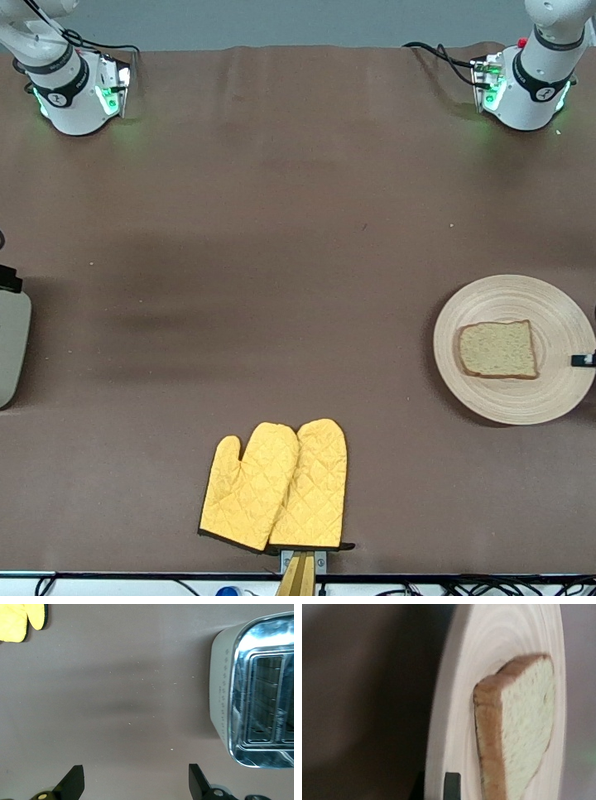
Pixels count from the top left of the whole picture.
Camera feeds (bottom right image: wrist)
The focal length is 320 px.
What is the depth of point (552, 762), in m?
0.34
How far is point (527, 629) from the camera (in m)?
0.27
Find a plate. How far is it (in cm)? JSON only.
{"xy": [504, 630], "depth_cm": 23.7}
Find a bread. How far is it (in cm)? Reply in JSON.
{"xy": [521, 721], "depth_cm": 24.2}
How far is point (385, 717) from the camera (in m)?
0.21
